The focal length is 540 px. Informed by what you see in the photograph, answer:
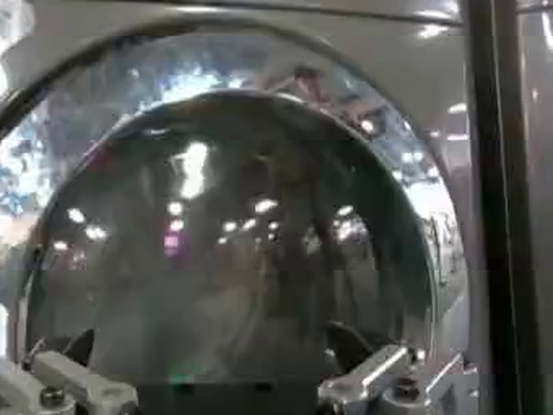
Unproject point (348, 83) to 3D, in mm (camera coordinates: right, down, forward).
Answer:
(71, -126, 567)

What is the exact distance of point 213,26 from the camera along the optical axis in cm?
50.7

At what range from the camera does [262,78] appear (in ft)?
1.72

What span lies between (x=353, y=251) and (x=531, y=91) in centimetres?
30.1

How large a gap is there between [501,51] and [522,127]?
0.10 m

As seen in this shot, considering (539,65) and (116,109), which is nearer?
(116,109)

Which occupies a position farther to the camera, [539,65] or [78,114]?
[539,65]

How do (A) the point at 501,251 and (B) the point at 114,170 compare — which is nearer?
(B) the point at 114,170

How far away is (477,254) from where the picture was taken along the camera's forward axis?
26.88 inches

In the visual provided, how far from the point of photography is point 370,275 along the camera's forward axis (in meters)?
0.61

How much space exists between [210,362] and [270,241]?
0.460 feet

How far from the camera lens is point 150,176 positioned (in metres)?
0.53

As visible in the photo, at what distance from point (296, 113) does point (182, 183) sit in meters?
0.13

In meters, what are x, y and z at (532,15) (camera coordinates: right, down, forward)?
(0.302, -0.230, 0.698)

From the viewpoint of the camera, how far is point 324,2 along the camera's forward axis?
580 mm

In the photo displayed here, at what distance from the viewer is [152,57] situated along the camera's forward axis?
47.5 centimetres

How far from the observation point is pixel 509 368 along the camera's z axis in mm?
708

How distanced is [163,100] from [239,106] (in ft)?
0.26

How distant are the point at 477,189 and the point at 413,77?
158 mm

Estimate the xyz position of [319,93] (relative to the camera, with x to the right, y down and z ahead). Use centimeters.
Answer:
(4.0, -11.4, 55.2)

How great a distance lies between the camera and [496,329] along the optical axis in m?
0.71
